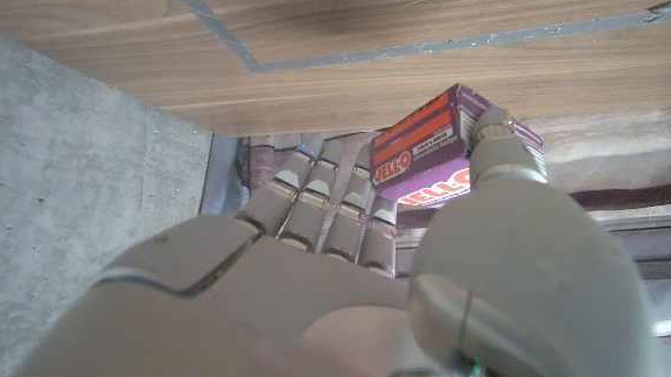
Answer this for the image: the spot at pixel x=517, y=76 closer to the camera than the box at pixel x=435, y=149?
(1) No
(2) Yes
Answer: 1
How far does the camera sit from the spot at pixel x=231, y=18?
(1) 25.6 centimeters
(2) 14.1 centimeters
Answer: 1
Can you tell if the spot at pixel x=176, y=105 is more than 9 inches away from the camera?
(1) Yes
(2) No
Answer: 1
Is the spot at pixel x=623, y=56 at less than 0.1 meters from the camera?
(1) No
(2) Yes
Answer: 1
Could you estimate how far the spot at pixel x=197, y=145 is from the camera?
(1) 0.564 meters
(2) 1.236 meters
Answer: 1
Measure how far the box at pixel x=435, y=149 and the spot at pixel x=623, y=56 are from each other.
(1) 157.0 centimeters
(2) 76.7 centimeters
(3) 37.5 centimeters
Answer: 3
